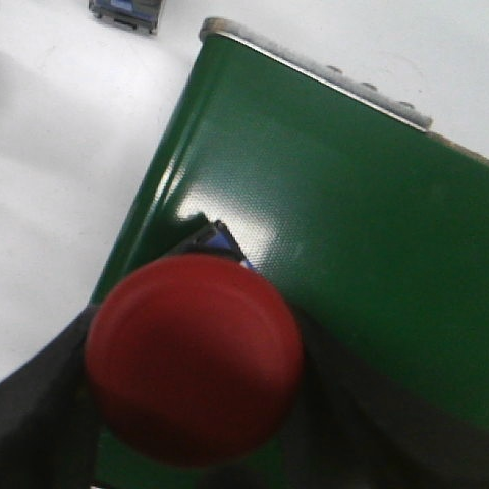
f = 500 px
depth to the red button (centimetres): 9
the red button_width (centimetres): 4
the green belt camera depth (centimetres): 17
